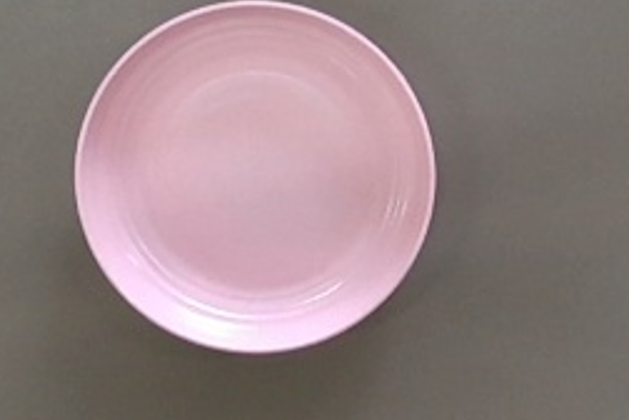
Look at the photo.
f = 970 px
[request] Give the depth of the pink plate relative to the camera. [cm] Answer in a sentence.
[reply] The estimated depth of the pink plate from the camera is 56 cm.
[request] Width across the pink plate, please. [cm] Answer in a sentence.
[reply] Edge to edge, the pink plate spans 20 cm.
